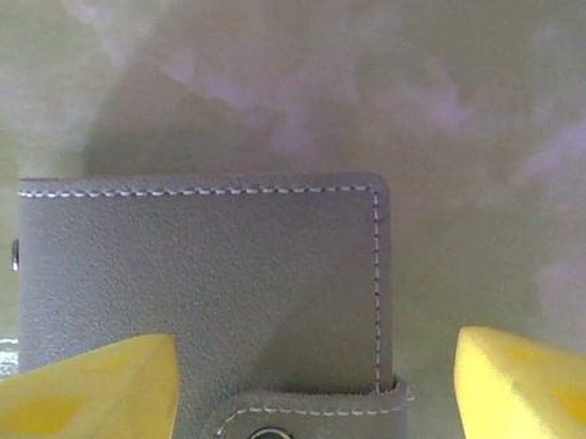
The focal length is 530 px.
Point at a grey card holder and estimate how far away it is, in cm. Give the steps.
Location: (263, 270)
Endpoints: (21, 329), (389, 324)
Span in pixels = sqrt((389 - 21)**2 + (329 - 324)**2) = 368 px
Physical span ~ 7.5 cm
Distance from the camera = focal length * physical span / span in pixels = 530 * 7.5 / 368 = 10.8 cm
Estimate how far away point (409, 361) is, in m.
0.124
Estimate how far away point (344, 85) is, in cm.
12.4
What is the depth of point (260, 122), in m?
0.123
